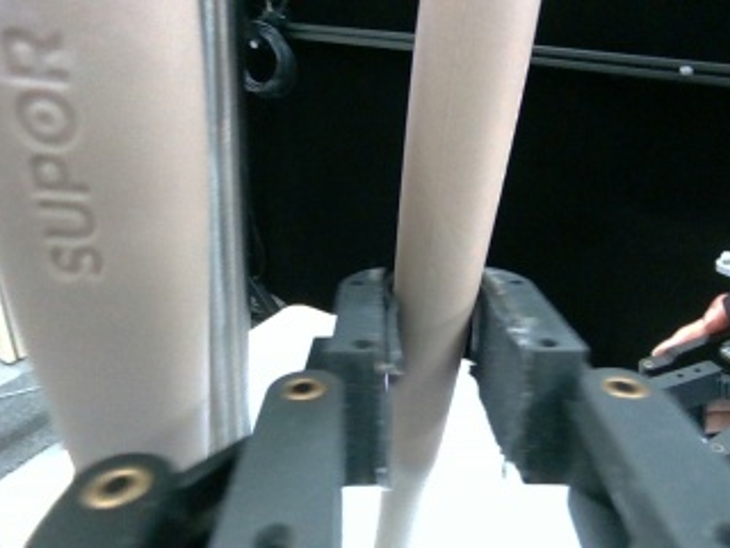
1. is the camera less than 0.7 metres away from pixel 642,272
No.
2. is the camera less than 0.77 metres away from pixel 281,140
No.
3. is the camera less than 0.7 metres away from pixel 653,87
No.
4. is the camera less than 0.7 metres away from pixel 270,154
No.
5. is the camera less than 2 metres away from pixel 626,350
Yes.
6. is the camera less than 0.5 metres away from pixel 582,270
No.
